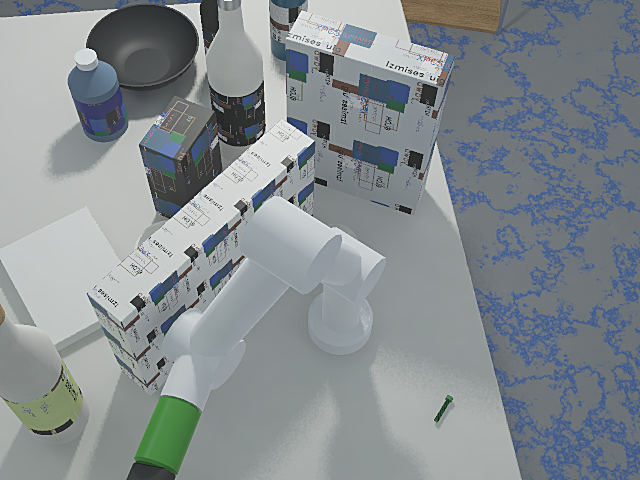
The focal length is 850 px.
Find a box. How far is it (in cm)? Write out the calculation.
Location: (366, 108)
Opposite edges: (286, 91), (436, 136)
Span in the image = √((436 − 286)² + (136 − 91)²) = 157 px
Actual span ≈ 20.4 cm
Depth = focal length × actual span ÷ span in the image = 850 × 20.4 ÷ 157 = 110.4 cm
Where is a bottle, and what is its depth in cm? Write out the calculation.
Location: (97, 97)
Opposite edges: (74, 101), (119, 88)
Span in the image = √((119 − 74)² + (101 − 88)²) = 47 px
Actual span ≈ 6.5 cm
Depth = focal length × actual span ÷ span in the image = 850 × 6.5 ÷ 47 = 117.6 cm
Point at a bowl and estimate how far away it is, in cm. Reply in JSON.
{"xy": [145, 45], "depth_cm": 139.0}
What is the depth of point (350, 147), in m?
1.160
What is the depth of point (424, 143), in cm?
109.5
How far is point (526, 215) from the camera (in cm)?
216.8
